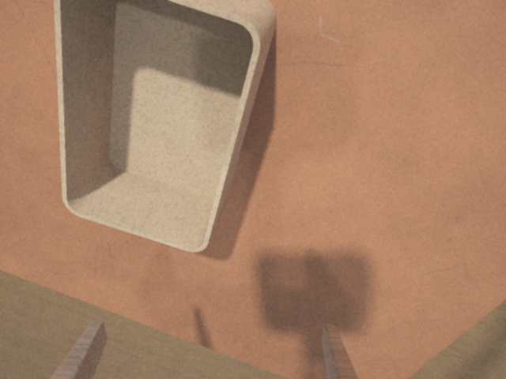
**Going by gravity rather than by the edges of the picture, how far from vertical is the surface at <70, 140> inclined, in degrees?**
0 degrees

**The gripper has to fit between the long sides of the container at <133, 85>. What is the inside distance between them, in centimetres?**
5.8 cm

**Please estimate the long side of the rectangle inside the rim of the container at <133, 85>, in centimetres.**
9.1 cm

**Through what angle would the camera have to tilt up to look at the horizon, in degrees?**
55 degrees

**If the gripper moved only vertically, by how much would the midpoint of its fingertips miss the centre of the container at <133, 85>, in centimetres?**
5.8 cm

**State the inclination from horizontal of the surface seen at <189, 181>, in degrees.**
0 degrees

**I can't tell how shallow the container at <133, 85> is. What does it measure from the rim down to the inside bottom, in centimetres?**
3.6 cm

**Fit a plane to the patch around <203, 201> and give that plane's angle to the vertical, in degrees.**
0 degrees

